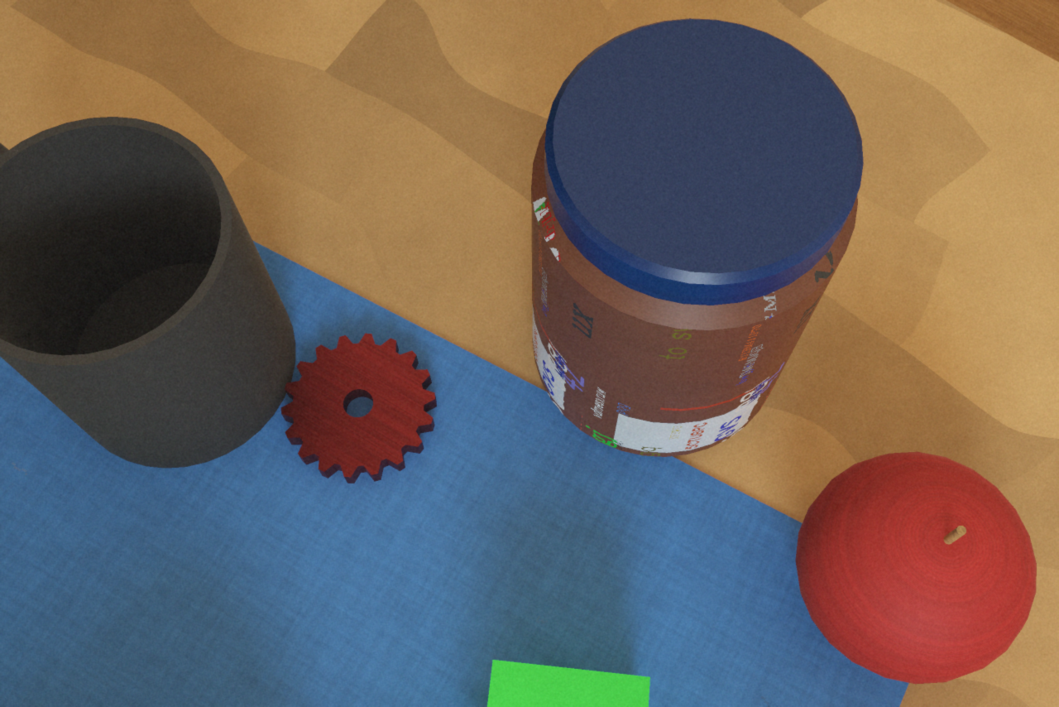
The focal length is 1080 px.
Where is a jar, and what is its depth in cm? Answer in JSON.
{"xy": [685, 229], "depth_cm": 26.0}
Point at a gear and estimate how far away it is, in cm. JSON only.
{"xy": [369, 431], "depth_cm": 36.6}
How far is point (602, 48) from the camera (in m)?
0.283
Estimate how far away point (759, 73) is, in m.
0.279
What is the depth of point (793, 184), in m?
0.265
